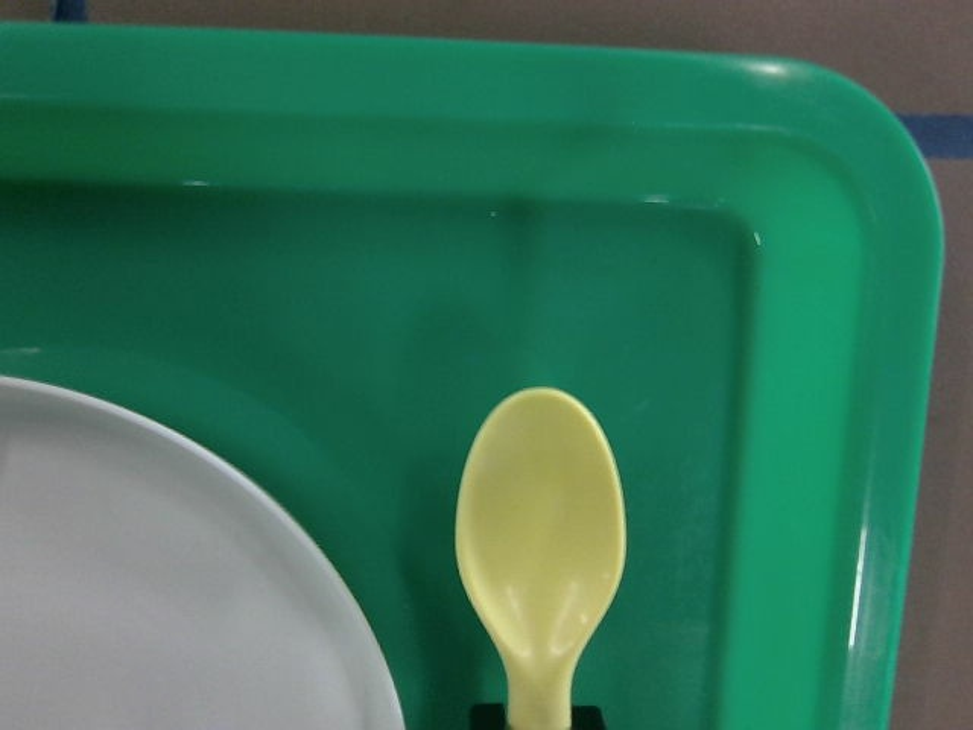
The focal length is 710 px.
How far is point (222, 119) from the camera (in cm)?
14.4
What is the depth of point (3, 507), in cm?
16.5
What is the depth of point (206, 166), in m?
0.158
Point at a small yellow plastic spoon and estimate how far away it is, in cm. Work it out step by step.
Pixel: (538, 510)
Edges: (458, 558), (624, 558)
Size in pixels = 624 - 458 = 166 px
Real size ~ 3.6 cm
Depth = focal length * real size / size in pixels = 710 * 3.6 / 166 = 15.4 cm
